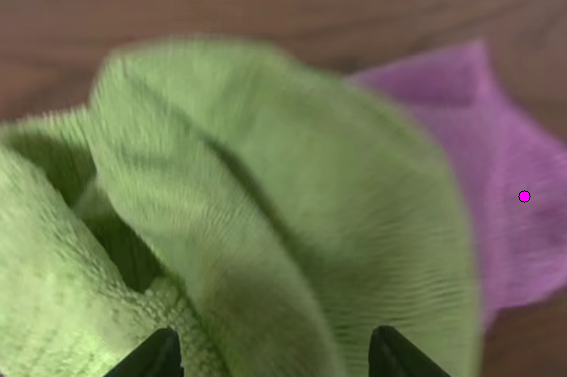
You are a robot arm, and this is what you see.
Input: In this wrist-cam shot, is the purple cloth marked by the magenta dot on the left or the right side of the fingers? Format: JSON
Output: {"answer": "right"}
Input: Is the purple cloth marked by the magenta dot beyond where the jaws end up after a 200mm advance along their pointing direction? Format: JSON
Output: {"answer": false}
